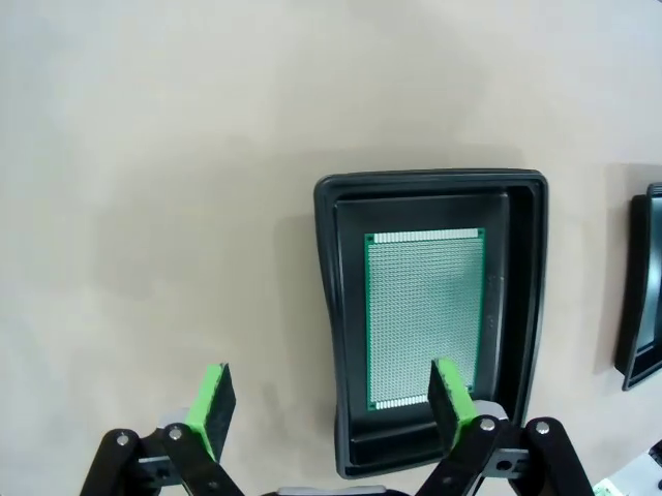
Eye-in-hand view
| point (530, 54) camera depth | 22 cm |
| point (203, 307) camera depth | 21 cm |
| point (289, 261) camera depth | 21 cm |
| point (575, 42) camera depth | 22 cm |
